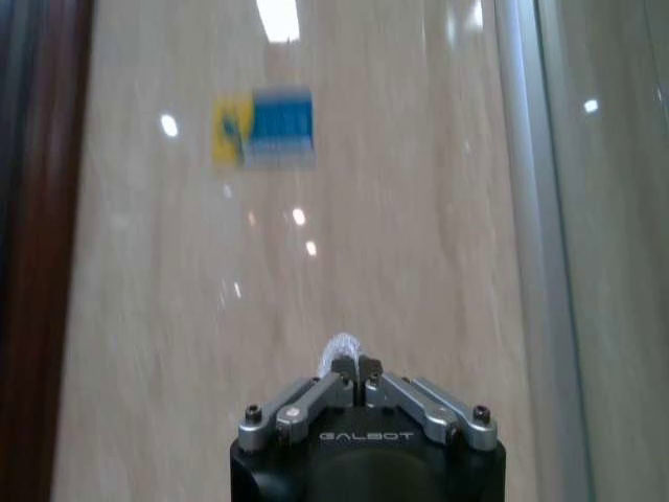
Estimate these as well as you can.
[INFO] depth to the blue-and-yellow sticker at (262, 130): 38.6 centimeters
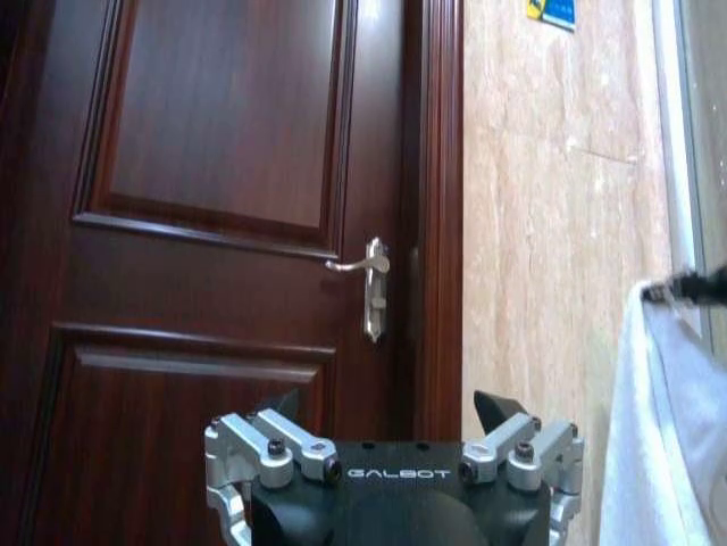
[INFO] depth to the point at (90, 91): 62.8 centimeters
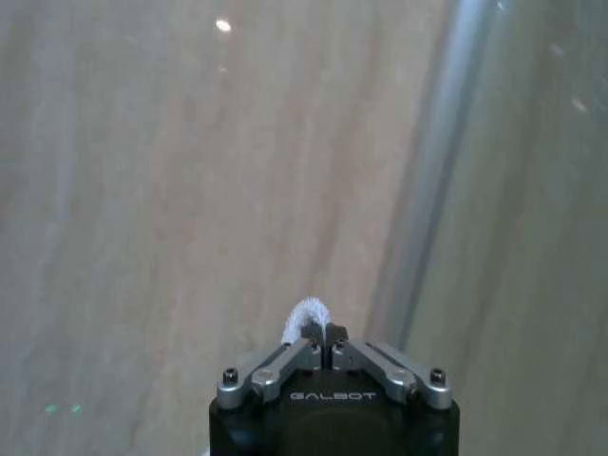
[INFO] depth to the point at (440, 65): 32.1 centimeters
